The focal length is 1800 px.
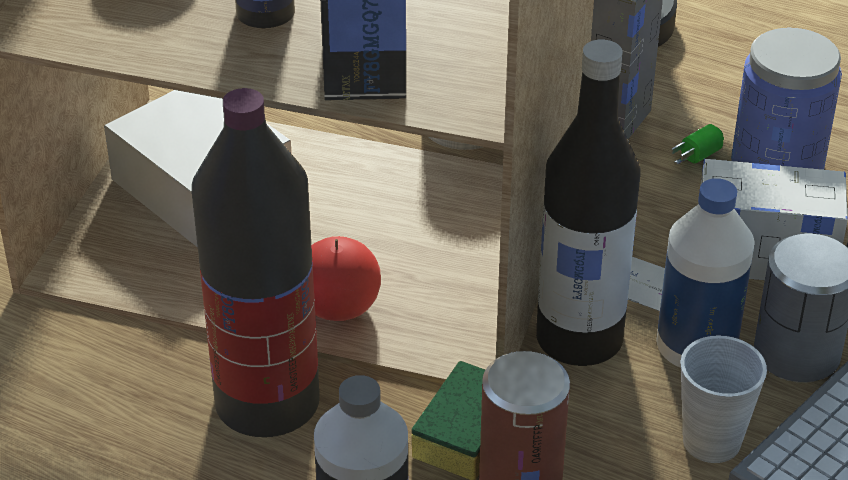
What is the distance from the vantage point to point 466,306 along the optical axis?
158.2cm

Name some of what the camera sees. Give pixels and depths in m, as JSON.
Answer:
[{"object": "sponge", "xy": [452, 424], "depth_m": 1.438}, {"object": "bottle", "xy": [589, 222], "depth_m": 1.431}]

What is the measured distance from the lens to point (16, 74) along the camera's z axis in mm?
1514

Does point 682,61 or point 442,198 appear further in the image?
point 682,61

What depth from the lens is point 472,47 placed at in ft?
4.679

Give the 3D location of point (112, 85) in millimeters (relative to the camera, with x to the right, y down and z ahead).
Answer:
(-297, -147, 1714)

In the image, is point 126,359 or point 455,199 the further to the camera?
point 455,199

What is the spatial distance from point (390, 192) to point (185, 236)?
19.9 centimetres

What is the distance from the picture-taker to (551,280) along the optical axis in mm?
1491

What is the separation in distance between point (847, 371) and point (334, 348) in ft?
1.426

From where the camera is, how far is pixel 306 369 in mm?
1450

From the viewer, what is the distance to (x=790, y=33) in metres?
1.675

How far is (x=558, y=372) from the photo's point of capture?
1.360 m

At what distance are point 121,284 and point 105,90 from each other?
0.208 m

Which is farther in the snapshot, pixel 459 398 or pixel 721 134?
pixel 721 134

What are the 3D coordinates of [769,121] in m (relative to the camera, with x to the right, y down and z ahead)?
(0.319, -0.109, 1.658)

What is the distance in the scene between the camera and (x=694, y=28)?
1.918m

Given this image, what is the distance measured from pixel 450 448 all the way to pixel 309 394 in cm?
13.0
